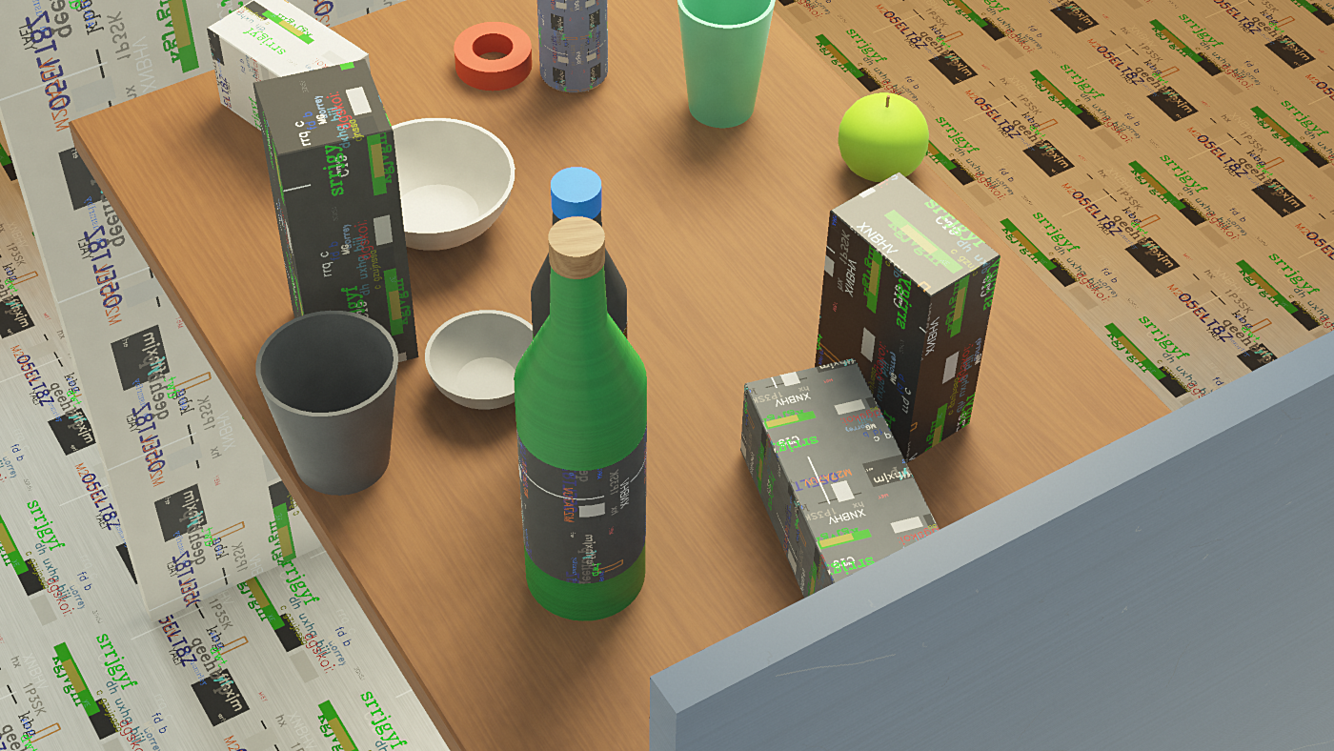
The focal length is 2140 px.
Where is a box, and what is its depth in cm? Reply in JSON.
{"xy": [907, 308], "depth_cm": 132.3}
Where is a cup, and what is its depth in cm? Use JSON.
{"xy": [328, 381], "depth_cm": 140.7}
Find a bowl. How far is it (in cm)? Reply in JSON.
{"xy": [450, 181], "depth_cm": 158.1}
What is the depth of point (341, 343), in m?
1.387
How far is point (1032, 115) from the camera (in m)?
3.033
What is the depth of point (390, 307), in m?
1.429
